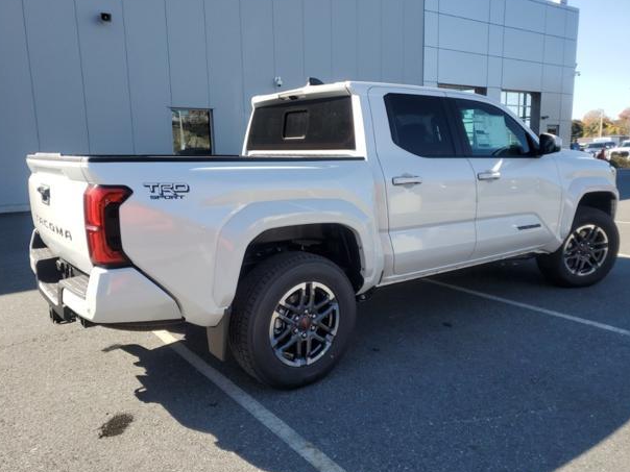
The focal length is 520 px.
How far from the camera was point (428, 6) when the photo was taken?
2111 centimetres

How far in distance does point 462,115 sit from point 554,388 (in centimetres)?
237

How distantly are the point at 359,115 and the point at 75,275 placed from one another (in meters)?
2.23

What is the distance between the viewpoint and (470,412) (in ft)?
10.2

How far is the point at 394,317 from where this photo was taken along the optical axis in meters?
4.86

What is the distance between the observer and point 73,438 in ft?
9.63

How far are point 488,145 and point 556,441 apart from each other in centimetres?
269

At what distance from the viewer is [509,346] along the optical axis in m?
4.09

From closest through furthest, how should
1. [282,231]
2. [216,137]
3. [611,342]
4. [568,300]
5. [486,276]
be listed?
[282,231] < [611,342] < [568,300] < [486,276] < [216,137]

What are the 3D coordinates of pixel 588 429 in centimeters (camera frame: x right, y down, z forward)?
(153, 108, 291)

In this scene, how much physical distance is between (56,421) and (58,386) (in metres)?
0.51

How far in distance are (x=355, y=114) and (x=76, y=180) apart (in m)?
2.00

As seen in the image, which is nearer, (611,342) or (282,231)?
(282,231)

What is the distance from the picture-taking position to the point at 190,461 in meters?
2.71

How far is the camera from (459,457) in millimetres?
2677

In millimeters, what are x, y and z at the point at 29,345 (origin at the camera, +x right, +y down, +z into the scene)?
(-2328, 893, 4317)

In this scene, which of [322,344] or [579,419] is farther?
[322,344]

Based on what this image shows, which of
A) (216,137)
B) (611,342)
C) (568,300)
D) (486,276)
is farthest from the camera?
(216,137)

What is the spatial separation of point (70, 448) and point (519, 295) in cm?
435

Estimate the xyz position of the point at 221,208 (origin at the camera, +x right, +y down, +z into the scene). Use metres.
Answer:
(-0.53, -0.15, 2.98)

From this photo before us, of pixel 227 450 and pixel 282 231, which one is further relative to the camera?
pixel 282 231

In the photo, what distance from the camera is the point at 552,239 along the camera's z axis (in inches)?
204

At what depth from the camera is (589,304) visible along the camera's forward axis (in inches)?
200
